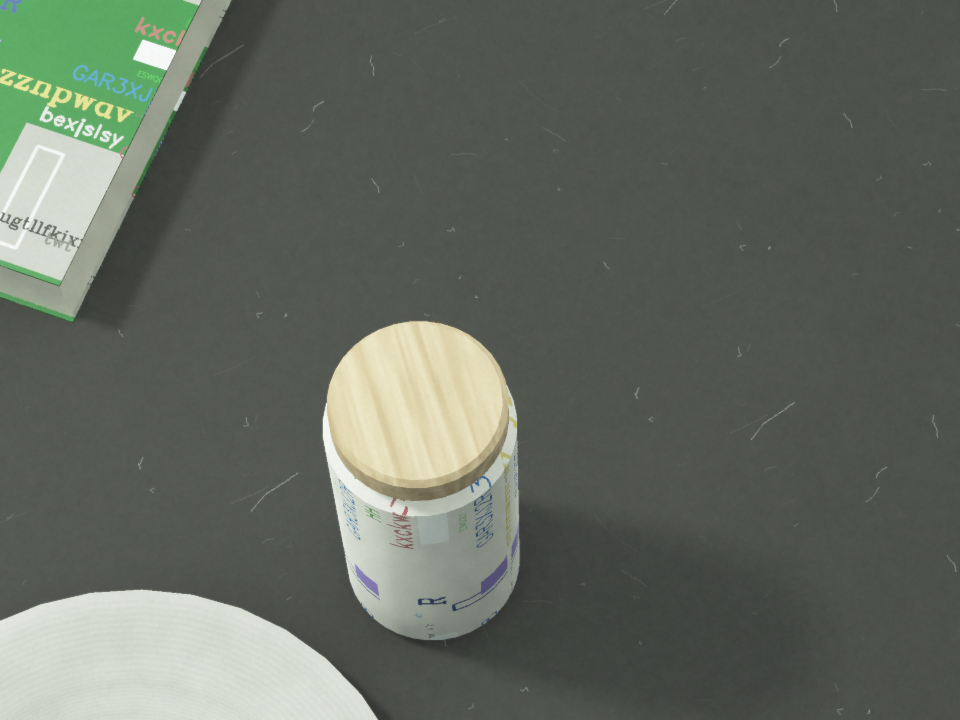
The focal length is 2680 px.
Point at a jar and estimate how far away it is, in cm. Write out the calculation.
Position in the image: (425, 478)
Endpoints: (332, 483), (517, 478)
Apparent size = √((517 − 332)² + (483 − 478)²) = 185 px
True size ≈ 6.2 cm
Depth = focal length × true size ÷ apparent size = 2680 × 6.2 ÷ 185 = 89.8 cm
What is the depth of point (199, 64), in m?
1.092
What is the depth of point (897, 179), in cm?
106.5
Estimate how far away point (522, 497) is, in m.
1.011
